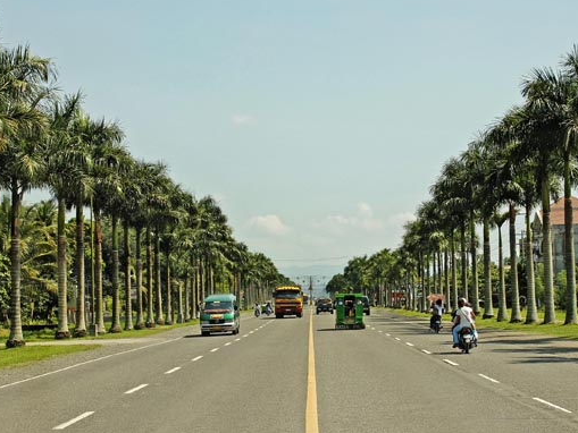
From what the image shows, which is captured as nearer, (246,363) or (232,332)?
(246,363)

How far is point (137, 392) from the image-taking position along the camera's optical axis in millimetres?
18237

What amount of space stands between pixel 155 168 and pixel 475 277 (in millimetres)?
26928

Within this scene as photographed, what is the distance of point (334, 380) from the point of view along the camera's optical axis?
785 inches

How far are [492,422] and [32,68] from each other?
2779 centimetres

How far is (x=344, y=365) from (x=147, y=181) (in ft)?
146

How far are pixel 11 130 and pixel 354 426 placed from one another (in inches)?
934

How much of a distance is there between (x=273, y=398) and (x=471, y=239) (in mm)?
58200

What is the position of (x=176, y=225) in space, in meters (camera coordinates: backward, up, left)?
(-75.88, -0.72, 9.56)

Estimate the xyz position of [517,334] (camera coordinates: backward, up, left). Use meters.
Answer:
(-43.12, -5.79, -11.13)

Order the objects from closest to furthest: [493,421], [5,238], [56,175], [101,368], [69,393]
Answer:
[493,421], [69,393], [101,368], [56,175], [5,238]

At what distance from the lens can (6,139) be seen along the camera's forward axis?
32.8m

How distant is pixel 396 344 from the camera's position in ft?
118

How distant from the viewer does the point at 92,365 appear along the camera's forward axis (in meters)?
28.0

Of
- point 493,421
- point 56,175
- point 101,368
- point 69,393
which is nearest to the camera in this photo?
point 493,421

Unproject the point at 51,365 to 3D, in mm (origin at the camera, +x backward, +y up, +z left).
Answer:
(-28996, -4835, 7681)

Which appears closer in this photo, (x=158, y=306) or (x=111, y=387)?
(x=111, y=387)

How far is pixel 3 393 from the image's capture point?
19406 millimetres

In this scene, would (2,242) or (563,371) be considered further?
(2,242)

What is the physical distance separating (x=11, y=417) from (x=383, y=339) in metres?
26.8

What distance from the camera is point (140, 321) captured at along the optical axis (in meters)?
70.8

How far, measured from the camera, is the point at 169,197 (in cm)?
7256

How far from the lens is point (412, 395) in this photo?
16.7 metres
